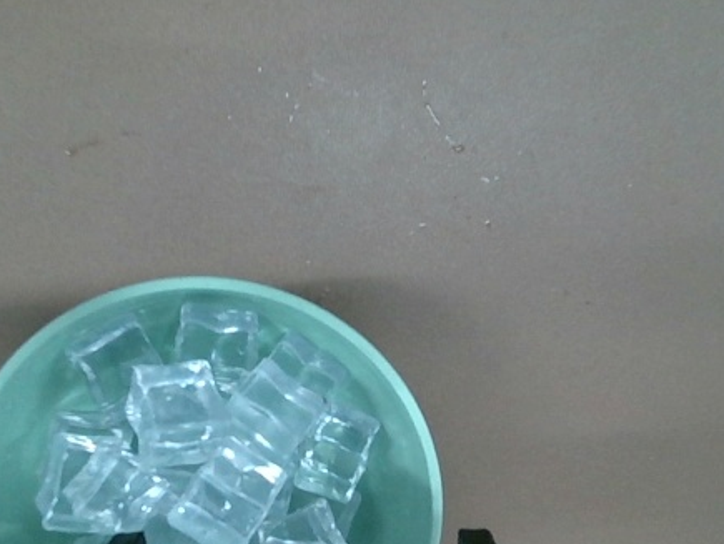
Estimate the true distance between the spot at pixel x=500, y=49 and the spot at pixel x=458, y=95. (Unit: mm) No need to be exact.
21

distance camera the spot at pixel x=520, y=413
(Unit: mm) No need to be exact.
237

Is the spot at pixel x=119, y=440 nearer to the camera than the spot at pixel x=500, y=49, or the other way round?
spot at pixel x=119, y=440

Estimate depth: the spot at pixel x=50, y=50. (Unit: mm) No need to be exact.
211

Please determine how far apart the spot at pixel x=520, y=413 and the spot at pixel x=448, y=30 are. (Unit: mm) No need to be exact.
138

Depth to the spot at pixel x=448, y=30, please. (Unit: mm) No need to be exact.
225

